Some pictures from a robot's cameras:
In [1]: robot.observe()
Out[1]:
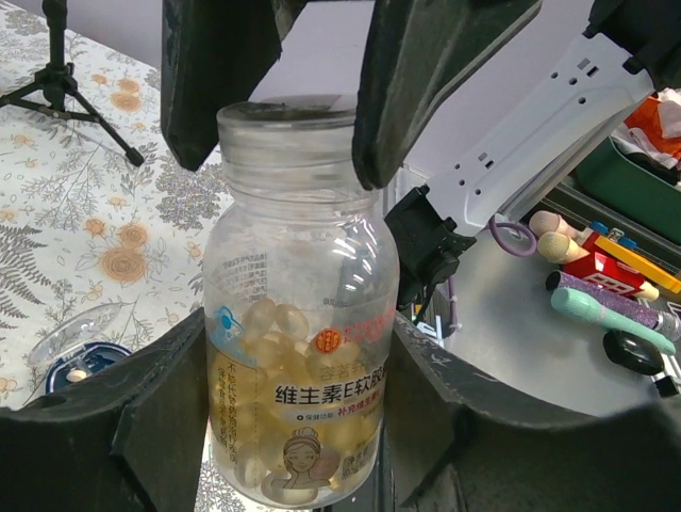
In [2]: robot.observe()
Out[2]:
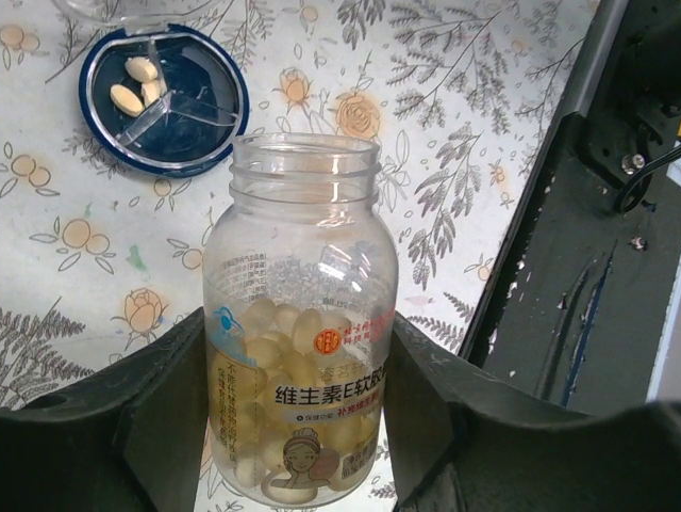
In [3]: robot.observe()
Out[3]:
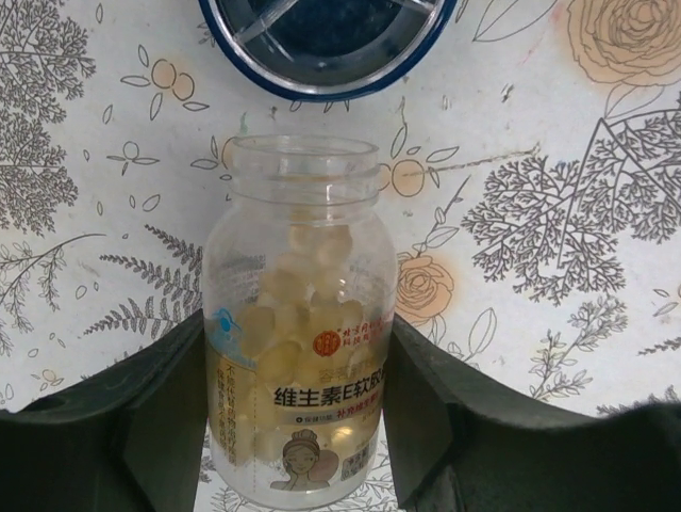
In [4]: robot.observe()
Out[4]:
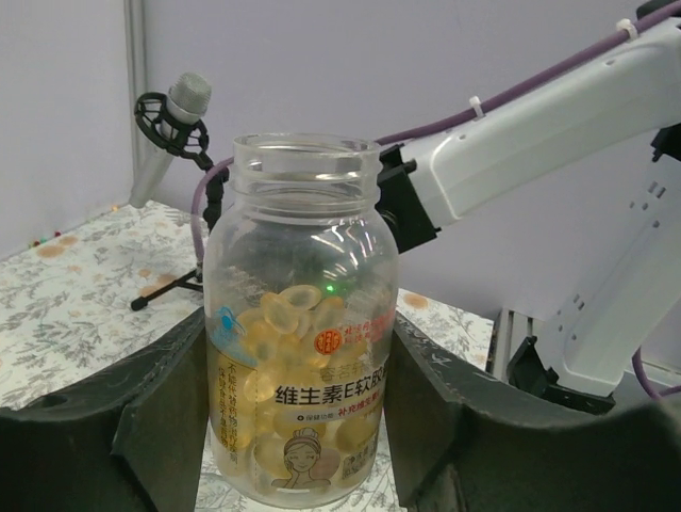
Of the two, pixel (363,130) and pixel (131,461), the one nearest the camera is pixel (131,461).
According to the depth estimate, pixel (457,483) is 2.9 inches from the camera.
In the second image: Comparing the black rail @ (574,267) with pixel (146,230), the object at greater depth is the black rail @ (574,267).
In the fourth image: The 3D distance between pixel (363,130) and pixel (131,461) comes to 28.2 inches.
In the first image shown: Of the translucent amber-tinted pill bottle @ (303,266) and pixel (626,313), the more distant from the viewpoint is pixel (626,313).
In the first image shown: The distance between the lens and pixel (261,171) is 3.7 inches.
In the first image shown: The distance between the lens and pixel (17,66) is 21.9 inches.
